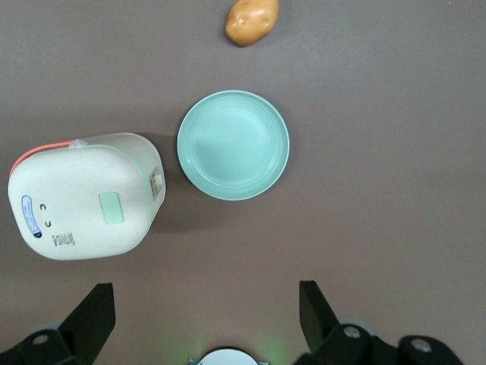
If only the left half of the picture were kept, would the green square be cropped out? no
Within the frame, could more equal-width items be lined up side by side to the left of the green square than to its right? no
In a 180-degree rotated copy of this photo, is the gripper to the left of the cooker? yes
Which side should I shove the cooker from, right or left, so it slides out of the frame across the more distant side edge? left
